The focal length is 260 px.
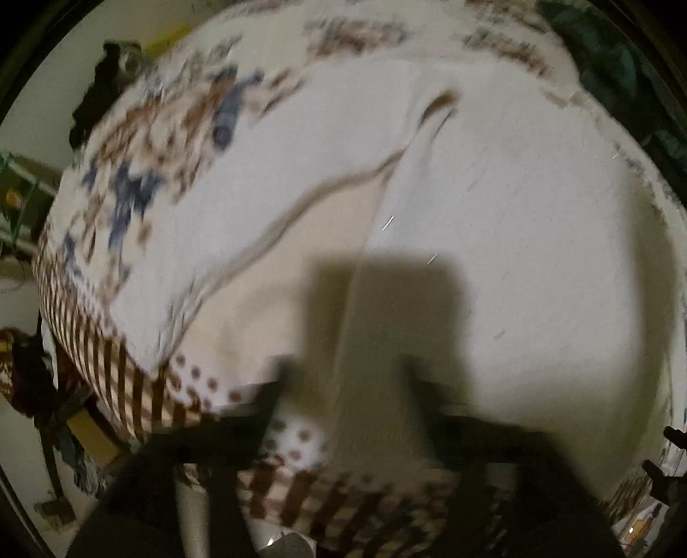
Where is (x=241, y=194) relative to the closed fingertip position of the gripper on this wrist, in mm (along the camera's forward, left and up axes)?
(33, 69, 100)

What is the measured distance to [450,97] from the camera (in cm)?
18.7

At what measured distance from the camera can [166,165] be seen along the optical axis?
19.2 centimetres

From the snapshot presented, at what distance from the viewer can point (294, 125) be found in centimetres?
17.7

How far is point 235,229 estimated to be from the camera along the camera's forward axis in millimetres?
160

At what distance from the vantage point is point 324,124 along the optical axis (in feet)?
0.58

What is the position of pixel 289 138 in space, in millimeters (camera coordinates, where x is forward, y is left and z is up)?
(174, 41, 114)

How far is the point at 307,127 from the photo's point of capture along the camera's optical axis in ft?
0.58

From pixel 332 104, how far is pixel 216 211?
0.13 meters

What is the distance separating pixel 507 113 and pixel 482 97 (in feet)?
0.10

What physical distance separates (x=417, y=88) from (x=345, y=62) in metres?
0.08

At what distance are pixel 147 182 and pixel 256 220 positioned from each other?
0.504 ft

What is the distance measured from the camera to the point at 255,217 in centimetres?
16.1

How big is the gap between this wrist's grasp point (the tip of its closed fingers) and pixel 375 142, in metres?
0.15

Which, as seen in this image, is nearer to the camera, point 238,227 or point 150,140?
point 238,227

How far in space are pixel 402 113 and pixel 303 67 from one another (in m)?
0.13

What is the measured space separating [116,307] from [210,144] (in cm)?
16.2

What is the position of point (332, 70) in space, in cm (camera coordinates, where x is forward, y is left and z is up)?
(19.6, 1.0, 21.8)

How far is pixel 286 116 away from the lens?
0.594ft

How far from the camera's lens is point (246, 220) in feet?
0.53

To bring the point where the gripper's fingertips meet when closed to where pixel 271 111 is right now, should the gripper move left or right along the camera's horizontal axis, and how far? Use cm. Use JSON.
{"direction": "left", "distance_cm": 6.2}

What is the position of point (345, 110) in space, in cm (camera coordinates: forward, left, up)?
(17.9, -0.1, 14.5)
